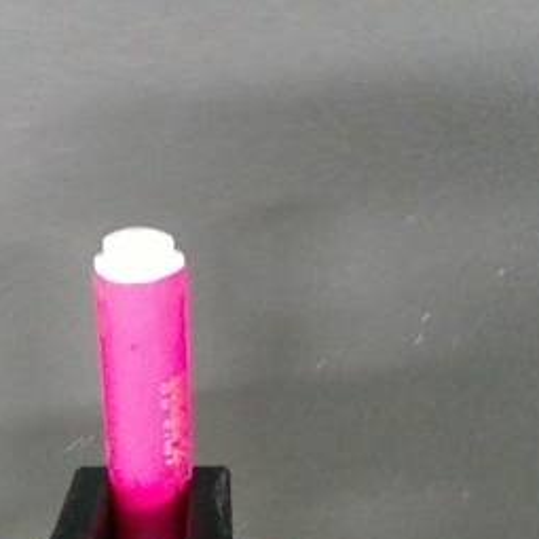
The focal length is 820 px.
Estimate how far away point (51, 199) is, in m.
0.19
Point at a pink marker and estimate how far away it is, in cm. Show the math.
Location: (140, 265)
Edges: (112, 484), (188, 482)
Span in the image = √((188 − 112)² + (484 − 482)²) = 76 px
Real span ≈ 1.3 cm
Distance from the camera = focal length × real span / span in the image = 820 × 1.3 / 76 = 14.0 cm
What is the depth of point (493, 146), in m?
0.19
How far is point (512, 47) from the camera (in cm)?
18.4
